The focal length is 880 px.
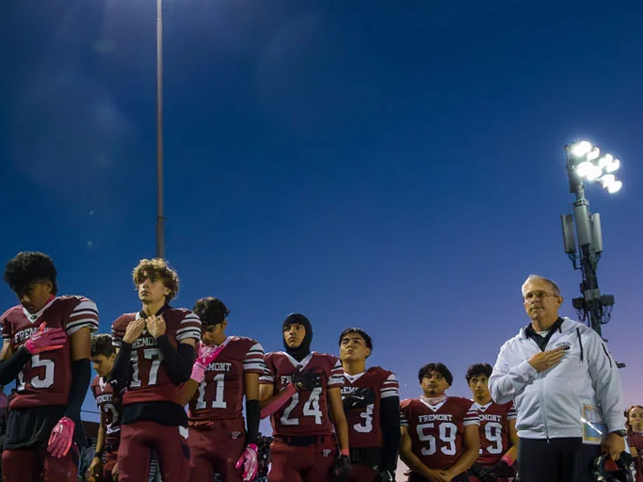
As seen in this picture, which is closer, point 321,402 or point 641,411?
point 321,402

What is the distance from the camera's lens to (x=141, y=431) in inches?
252

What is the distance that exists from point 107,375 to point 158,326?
1.57 metres

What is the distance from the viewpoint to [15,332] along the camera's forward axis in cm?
643

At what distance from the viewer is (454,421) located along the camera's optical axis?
905 cm

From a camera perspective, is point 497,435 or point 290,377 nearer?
point 290,377

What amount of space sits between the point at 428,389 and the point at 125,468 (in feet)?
13.5

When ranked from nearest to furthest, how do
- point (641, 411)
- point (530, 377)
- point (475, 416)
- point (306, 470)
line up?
point (530, 377) → point (306, 470) → point (475, 416) → point (641, 411)

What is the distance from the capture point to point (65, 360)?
6.11 meters

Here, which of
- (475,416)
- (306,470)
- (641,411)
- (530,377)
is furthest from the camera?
(641,411)

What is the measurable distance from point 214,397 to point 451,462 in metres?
2.76

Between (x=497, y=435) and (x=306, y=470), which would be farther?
(x=497, y=435)

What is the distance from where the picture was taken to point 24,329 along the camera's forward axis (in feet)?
20.9

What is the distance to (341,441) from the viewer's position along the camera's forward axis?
7627 mm

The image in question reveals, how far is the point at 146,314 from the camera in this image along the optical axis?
691 centimetres

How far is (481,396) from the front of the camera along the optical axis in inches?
408

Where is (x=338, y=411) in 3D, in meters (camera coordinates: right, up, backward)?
(0.15, -1.54, -7.75)

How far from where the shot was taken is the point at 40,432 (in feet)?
19.4

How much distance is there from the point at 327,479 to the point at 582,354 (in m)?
2.82

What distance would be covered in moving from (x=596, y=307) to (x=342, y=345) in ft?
55.2

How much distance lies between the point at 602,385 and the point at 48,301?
4.02 m

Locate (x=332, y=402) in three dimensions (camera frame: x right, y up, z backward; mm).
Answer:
(102, -1458, -7794)

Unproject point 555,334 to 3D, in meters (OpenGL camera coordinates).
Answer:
(1.62, -0.65, -5.99)
